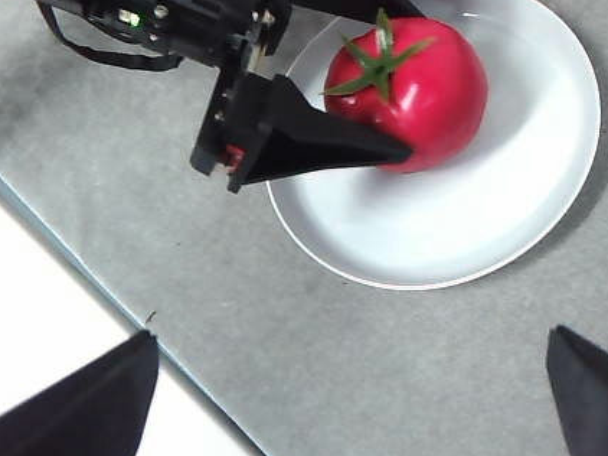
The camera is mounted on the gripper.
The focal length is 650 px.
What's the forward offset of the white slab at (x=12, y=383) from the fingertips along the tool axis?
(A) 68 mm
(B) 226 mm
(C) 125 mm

B

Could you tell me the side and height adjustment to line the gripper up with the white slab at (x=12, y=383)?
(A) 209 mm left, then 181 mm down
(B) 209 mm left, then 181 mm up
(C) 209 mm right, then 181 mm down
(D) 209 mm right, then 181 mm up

A

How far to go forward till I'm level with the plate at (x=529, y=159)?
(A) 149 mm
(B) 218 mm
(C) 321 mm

B

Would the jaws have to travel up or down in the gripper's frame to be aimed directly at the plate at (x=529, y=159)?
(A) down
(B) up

A

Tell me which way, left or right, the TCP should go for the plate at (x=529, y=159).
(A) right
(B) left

A

